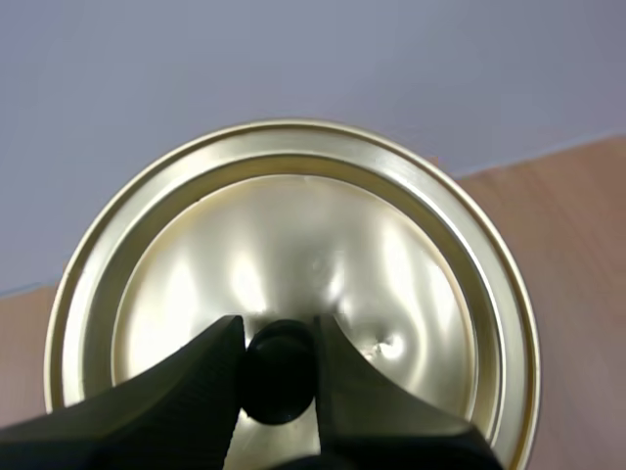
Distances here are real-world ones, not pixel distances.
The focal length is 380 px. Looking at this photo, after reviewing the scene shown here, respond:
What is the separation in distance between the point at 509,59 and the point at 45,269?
0.480m

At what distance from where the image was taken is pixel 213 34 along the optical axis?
46.7cm

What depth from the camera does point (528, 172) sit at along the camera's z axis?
0.355 meters

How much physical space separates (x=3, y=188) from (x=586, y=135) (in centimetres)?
57.8

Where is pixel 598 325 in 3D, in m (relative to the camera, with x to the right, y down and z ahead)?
(0.214, 0.070, 0.290)

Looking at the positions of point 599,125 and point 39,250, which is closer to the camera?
point 39,250

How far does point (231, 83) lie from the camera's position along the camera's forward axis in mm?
419

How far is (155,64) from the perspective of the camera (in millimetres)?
452

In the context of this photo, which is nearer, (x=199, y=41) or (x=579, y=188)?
(x=579, y=188)

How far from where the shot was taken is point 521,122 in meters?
0.338

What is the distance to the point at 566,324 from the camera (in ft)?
0.959

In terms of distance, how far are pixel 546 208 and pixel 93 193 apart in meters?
0.416

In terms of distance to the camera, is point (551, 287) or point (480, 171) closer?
point (551, 287)

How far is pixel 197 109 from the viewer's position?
1.327 ft

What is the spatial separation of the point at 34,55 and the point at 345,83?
41.9 centimetres

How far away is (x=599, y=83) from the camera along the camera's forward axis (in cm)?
34.4

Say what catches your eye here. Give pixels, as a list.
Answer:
- lid [294,246]

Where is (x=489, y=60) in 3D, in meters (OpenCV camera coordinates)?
(0.170, -0.174, 0.378)
